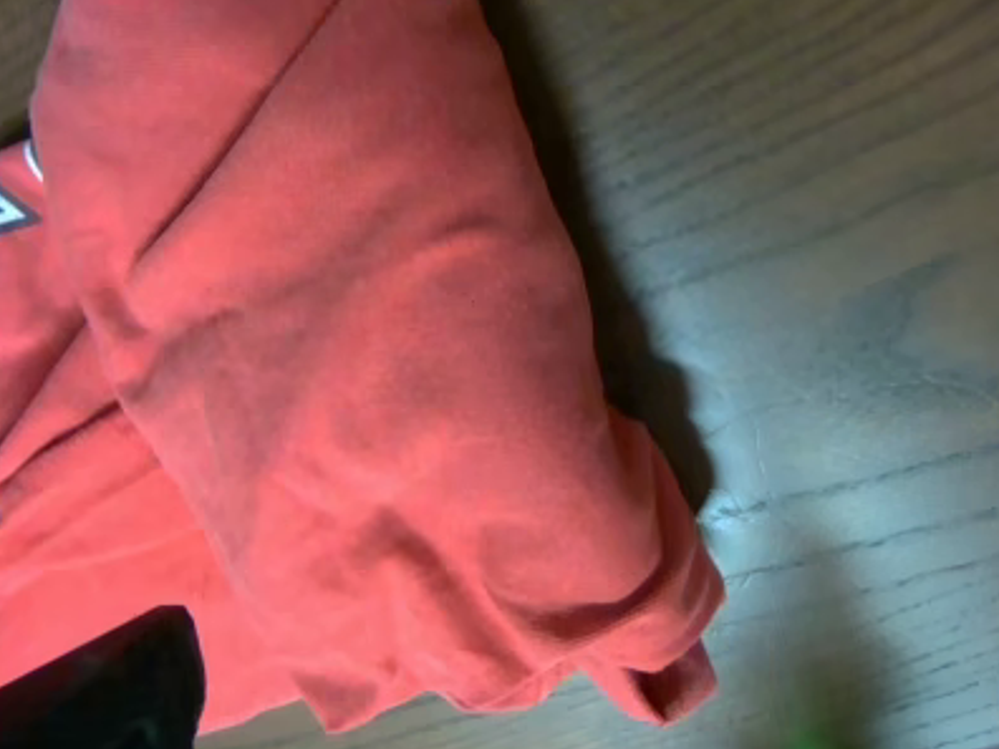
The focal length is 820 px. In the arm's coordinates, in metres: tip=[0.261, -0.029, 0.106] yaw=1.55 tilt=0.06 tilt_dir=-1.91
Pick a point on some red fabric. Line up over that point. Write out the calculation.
Red fabric: at (200, 382)
Where the gripper would land: (629, 321)
Error right in the image ≈ -0.091 m
Error up in the image ≈ -0.001 m
Image right, in the arm's axes = (cos(yaw), sin(yaw)) = (cos(1.55), sin(1.55)) = (0.021, 1.000)
Image up, in the arm's axes = (-sin(yaw), cos(yaw)) = (-1.000, 0.021)
Move = error right · image right + error up · image up = -0.091 · (0.021, 1.000) + (-0.001) · (-1.000, 0.021) = (-0.001, -0.091) m
Target = tip + move = (0.261, -0.029) + (-0.001, -0.091) = (0.260, -0.120) m
Distance to move = √((-0.001)² + (-0.091)²) = 0.091 m
Already lined up (within 0.02 m)? 0.091 ≥ 0.02, so no
